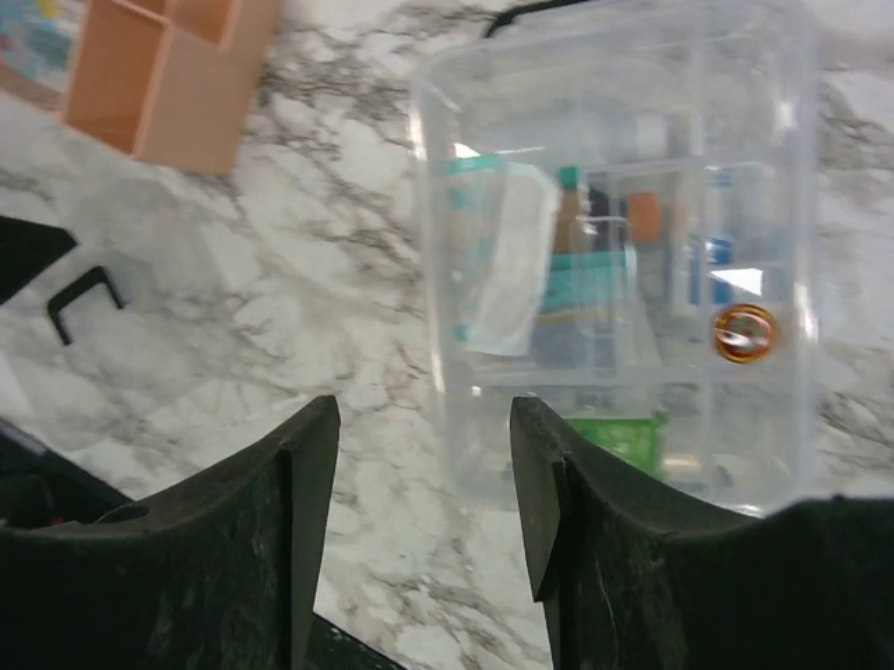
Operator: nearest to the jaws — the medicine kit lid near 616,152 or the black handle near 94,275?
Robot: the medicine kit lid
